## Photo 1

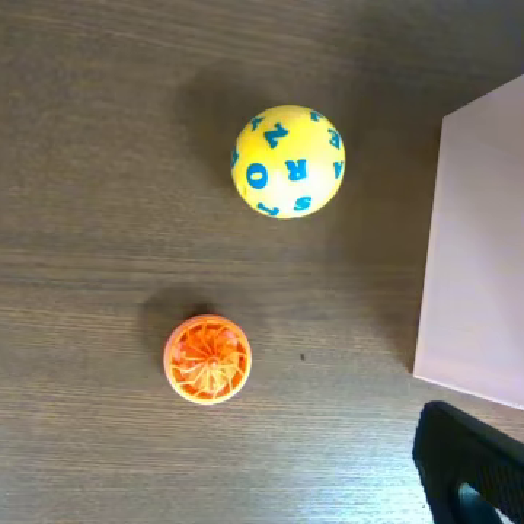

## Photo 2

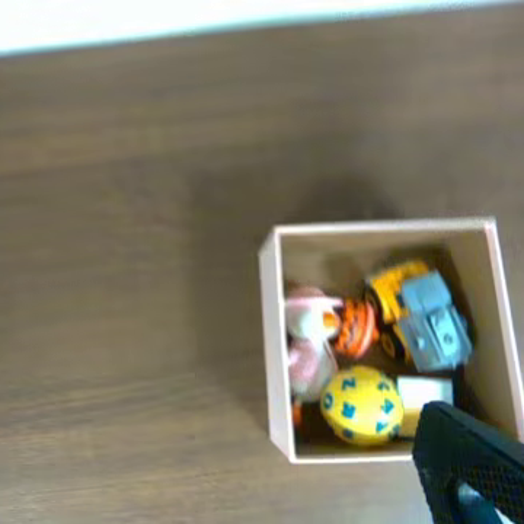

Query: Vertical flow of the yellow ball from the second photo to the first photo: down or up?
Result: Up
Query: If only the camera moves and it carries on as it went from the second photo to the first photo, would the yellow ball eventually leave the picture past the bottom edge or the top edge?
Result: The top edge
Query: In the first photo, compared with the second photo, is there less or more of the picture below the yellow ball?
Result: More
